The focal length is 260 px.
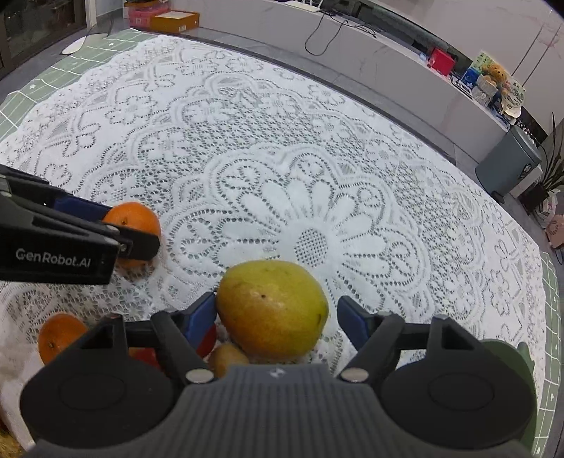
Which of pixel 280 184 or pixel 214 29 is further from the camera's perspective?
pixel 214 29

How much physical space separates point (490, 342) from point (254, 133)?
0.962 feet

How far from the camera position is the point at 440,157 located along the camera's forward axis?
1.166ft

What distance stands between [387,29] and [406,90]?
46.9cm

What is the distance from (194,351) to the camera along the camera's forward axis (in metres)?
0.069

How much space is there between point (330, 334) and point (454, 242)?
0.202 m

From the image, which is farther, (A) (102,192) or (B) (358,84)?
(B) (358,84)

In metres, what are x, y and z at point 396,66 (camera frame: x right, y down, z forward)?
(0.648, -0.932, 1.109)

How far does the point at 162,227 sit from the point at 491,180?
158.8 cm

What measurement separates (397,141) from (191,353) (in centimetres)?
37.8

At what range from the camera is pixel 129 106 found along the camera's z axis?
0.265 meters

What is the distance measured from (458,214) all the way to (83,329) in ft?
1.364

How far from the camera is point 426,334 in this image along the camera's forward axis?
0.256 feet

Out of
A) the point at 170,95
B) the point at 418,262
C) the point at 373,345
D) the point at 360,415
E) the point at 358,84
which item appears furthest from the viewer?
the point at 358,84

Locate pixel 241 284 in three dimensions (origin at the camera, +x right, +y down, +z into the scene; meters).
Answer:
(-0.018, 0.024, 0.131)

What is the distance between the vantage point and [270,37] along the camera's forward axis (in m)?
1.281

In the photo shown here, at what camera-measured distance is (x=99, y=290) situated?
0.165 meters

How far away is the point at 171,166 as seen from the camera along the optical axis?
0.232 m

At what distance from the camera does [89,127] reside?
236 mm

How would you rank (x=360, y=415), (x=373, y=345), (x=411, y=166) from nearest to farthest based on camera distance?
(x=360, y=415) < (x=373, y=345) < (x=411, y=166)

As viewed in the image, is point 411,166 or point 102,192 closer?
point 102,192

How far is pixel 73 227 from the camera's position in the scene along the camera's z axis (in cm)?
8.3

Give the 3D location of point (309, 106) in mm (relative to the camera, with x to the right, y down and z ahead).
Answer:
(44, -178, 329)
